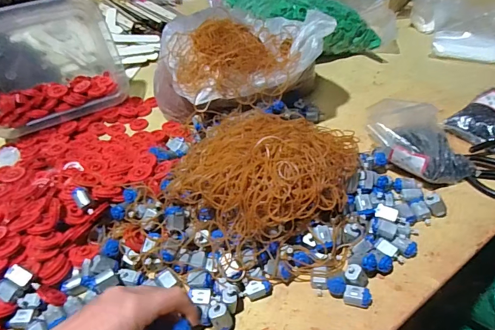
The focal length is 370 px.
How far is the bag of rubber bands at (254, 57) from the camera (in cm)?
63.1
